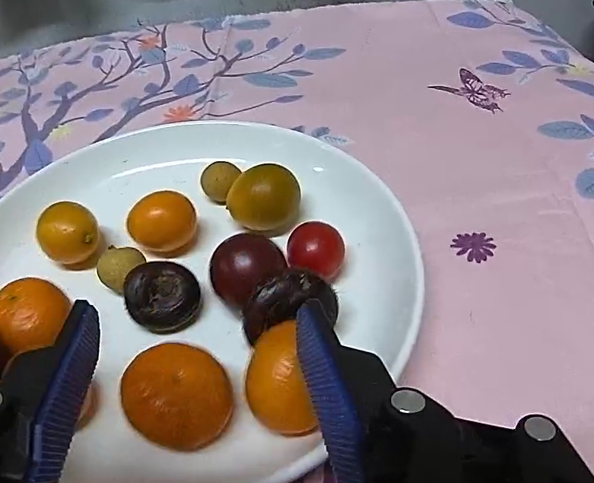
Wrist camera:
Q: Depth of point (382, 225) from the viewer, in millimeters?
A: The z-distance from the camera to point (382, 225) is 237 mm.
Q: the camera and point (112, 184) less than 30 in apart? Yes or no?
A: yes
